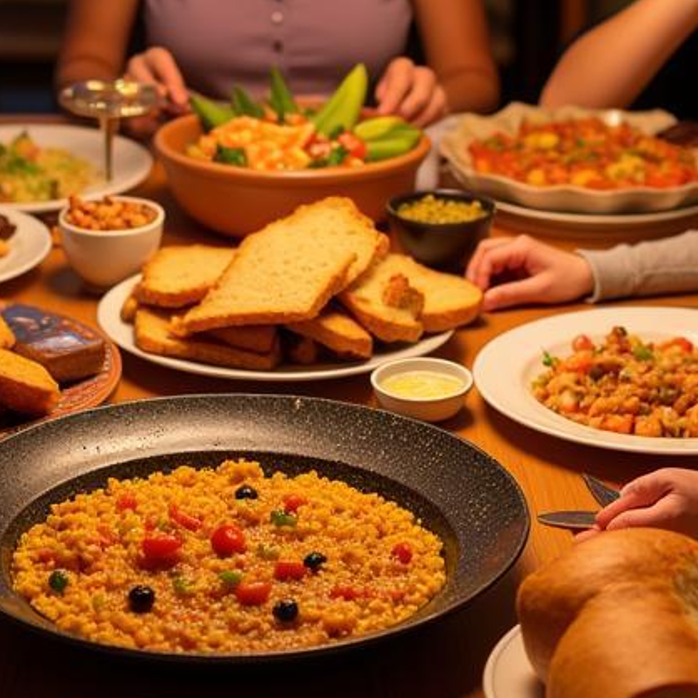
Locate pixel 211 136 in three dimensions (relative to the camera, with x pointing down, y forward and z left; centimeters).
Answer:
(-25, 222, 16)

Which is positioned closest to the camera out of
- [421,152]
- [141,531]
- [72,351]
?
[141,531]

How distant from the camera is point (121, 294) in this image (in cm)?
190

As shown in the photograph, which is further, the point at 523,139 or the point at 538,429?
the point at 523,139

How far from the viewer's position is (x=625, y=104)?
2.76m

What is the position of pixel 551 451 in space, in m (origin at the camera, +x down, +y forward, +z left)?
(0.09, 1.66, -0.18)

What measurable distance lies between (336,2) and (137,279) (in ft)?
4.38

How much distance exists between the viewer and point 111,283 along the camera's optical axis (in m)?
2.00

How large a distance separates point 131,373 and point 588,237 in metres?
0.67

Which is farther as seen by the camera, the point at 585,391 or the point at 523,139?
the point at 523,139

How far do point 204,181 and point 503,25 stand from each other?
13.1 feet

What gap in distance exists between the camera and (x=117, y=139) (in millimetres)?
2569

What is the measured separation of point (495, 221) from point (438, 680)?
104cm

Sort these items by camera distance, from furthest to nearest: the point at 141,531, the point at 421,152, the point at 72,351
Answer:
the point at 421,152
the point at 72,351
the point at 141,531

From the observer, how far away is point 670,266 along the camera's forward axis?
80.6 inches

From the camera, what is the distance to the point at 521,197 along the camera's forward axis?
2246mm

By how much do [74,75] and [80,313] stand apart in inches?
49.6

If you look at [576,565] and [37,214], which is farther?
[37,214]

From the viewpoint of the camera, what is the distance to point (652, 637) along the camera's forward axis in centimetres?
111

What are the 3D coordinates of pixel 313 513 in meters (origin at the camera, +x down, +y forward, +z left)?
(0.12, 1.45, 0.03)

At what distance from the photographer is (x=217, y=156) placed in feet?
7.00

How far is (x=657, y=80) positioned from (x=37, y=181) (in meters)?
1.35

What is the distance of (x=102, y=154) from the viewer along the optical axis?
2532 millimetres
